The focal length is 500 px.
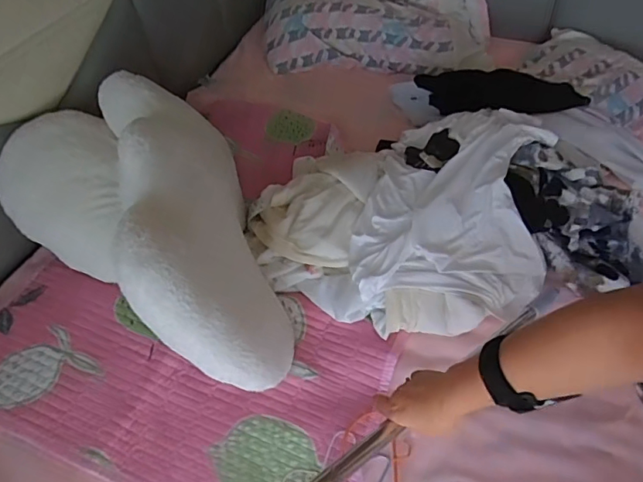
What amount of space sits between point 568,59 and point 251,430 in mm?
1161

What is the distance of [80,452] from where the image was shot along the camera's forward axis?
2.519ft

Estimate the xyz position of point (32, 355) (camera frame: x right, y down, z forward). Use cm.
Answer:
(-48.4, 19.1, 86.8)

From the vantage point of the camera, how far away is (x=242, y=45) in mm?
1350

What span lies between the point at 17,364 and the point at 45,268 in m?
0.20

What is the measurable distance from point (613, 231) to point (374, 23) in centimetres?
79.0

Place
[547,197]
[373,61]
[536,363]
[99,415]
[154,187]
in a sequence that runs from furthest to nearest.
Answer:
[373,61] → [547,197] → [99,415] → [154,187] → [536,363]

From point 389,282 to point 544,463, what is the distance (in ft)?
1.14

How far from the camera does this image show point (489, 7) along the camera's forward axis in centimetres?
134.2

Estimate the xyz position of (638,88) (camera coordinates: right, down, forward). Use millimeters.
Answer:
(770, -370, 1178)

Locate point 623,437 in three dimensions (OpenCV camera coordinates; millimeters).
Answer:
(448, 291, 736)

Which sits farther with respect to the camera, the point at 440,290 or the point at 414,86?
the point at 414,86

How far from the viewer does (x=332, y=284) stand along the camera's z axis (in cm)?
89.2

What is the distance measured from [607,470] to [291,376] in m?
0.48

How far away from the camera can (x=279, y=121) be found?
1.21 metres

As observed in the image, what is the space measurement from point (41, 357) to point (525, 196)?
0.89 meters

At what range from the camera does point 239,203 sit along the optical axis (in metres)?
0.96

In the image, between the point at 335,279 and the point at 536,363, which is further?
the point at 335,279

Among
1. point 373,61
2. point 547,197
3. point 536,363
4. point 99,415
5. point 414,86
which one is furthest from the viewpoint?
point 373,61

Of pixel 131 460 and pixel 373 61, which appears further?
pixel 373 61

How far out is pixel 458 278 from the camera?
0.84m

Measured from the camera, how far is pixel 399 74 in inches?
51.84

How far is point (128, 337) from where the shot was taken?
0.88 metres
